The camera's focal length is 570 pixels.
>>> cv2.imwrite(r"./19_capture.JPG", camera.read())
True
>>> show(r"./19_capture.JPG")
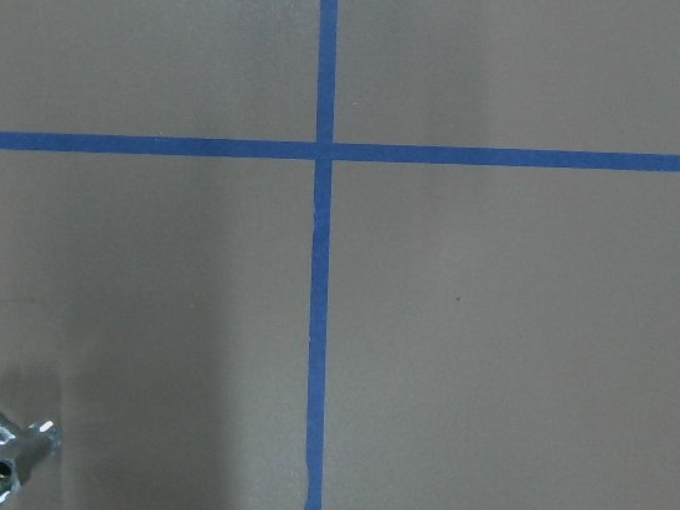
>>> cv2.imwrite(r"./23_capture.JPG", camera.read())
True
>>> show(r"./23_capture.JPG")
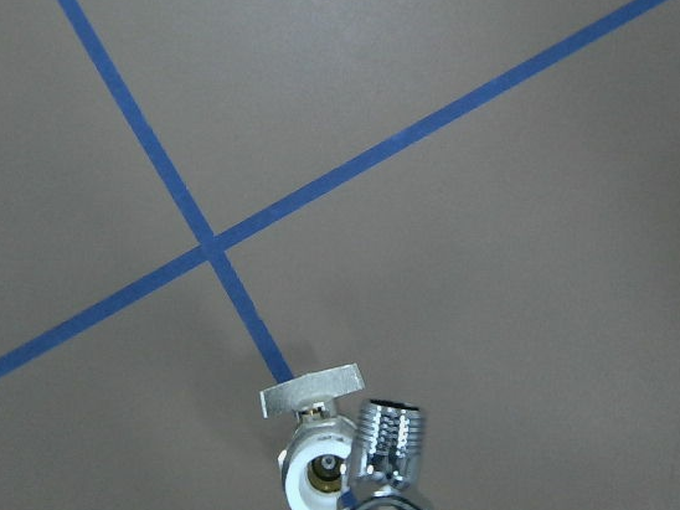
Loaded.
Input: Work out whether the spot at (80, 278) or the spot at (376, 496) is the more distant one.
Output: The spot at (80, 278)
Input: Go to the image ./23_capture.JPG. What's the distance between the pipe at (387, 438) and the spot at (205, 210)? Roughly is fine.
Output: 0.21 m
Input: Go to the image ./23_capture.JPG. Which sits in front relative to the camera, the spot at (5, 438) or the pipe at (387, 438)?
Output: The pipe at (387, 438)
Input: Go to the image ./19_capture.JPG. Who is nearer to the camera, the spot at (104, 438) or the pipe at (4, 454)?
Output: The pipe at (4, 454)
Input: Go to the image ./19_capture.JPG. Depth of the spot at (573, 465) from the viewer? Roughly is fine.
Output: 0.35 m
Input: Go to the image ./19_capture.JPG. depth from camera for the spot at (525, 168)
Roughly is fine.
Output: 0.34 m
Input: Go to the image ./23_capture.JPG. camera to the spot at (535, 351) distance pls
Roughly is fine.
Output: 0.32 m
